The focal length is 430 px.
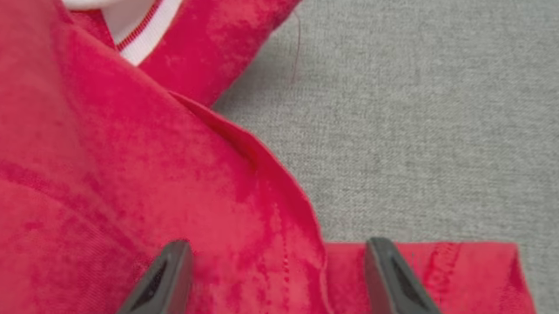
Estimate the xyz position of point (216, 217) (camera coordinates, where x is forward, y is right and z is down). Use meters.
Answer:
(0.116, -0.017, 0.016)

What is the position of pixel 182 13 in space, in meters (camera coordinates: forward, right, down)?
(0.138, -0.030, -0.044)

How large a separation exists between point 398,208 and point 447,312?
0.108ft

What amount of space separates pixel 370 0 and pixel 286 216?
0.12m

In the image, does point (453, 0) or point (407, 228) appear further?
point (453, 0)

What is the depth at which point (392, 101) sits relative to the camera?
152 mm

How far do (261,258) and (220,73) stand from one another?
0.06 meters

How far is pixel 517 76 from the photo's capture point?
0.16m

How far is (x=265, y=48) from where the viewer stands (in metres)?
0.17

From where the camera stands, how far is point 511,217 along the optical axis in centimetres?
12.1

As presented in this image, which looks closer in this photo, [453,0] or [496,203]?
[496,203]

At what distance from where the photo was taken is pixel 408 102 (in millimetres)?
151

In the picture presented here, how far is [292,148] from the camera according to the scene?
0.460 feet

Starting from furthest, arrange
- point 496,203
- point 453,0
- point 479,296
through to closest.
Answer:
1. point 453,0
2. point 496,203
3. point 479,296

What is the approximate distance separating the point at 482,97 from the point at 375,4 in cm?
6.6

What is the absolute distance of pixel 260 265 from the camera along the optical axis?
0.352 feet

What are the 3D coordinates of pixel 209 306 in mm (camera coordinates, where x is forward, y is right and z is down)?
(99, -17, 36)

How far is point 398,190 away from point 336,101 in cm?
4.1

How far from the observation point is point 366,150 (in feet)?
0.45

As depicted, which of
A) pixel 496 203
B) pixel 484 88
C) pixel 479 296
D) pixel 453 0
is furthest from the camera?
pixel 453 0

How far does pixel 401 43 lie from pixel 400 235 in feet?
0.28

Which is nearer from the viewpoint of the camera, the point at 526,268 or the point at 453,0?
the point at 526,268

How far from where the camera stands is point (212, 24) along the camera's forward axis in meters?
0.13
